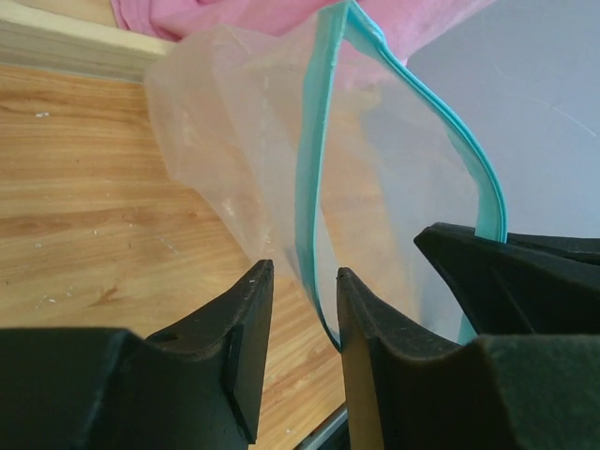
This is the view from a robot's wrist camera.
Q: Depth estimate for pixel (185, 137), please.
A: 36.2 cm.
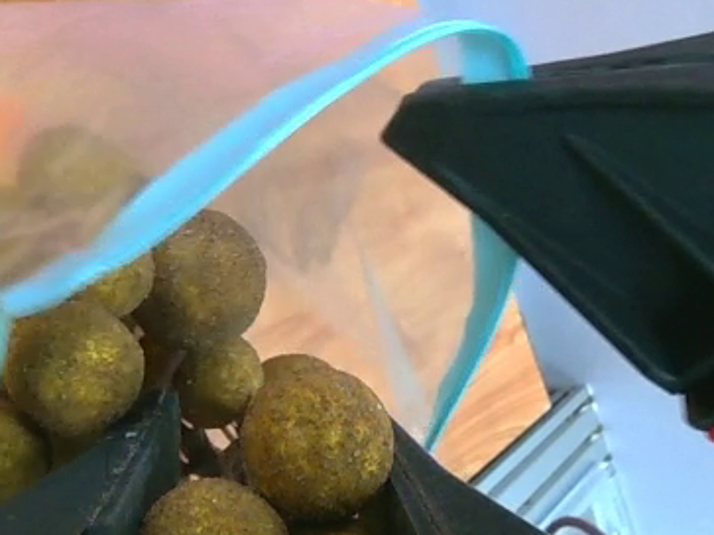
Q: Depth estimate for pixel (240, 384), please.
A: 13.5 cm.
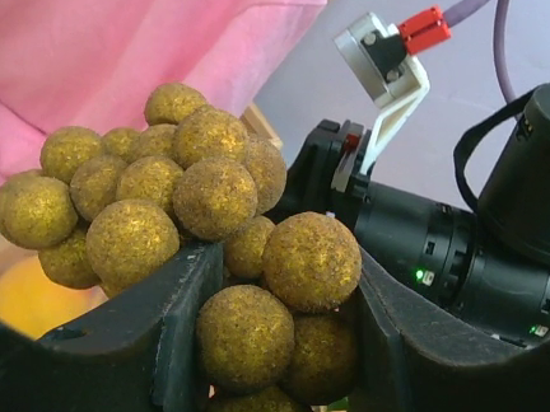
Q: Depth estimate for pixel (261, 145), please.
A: 14.3 cm.
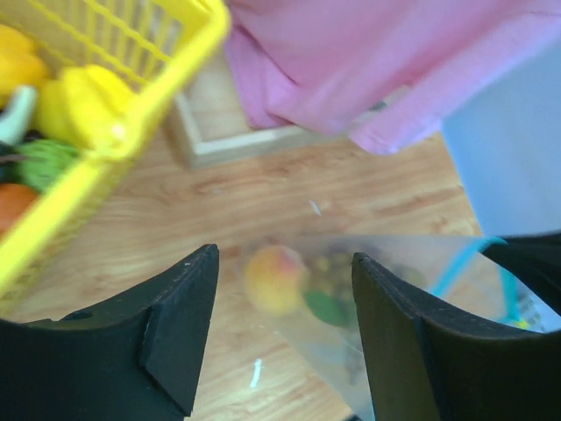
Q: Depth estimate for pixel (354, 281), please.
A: 14.1 cm.
